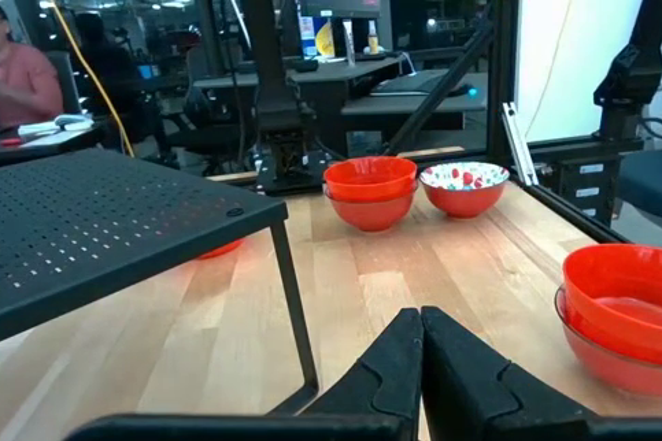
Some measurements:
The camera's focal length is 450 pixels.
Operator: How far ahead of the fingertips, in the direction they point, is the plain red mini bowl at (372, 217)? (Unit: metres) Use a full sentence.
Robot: For the fingertips to be even with the plain red mini bowl at (372, 217), the arm must advance 0.432 m.
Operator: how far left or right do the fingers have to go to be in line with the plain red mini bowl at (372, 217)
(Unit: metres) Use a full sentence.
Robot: The arm's lateral step to align the jaws with the plain red mini bowl at (372, 217) is 0.022 m left.
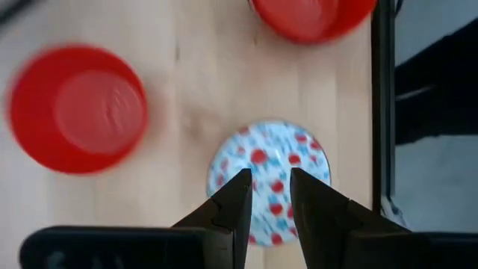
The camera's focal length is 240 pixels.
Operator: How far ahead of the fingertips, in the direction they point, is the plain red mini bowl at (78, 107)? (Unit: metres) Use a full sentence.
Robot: For the fingertips to be even with the plain red mini bowl at (78, 107), the arm must advance 0.145 m.
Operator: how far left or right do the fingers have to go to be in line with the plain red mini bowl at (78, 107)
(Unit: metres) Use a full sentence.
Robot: The arm's lateral step to align the jaws with the plain red mini bowl at (78, 107) is 0.178 m left.
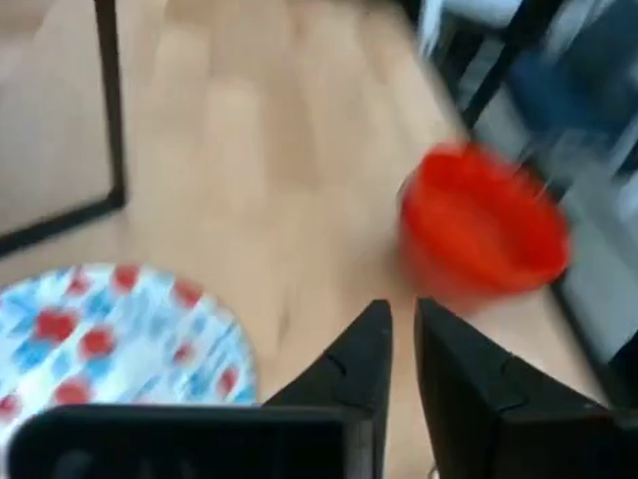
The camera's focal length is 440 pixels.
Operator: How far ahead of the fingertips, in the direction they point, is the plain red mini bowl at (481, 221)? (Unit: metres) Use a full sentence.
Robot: For the fingertips to be even with the plain red mini bowl at (481, 221), the arm must advance 0.241 m.
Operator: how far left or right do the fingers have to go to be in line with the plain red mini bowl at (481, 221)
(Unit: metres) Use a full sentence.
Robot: The arm's lateral step to align the jaws with the plain red mini bowl at (481, 221) is 0.093 m right.
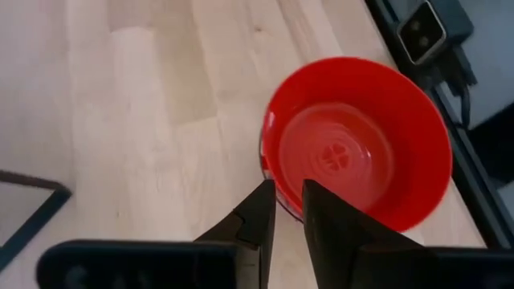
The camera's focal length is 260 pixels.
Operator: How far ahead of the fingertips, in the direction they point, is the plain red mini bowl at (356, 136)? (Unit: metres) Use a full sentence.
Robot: For the fingertips to be even with the plain red mini bowl at (356, 136), the arm must advance 0.106 m.
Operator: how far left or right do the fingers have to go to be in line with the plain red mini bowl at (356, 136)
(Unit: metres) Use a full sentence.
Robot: The arm's lateral step to align the jaws with the plain red mini bowl at (356, 136) is 0.069 m right.
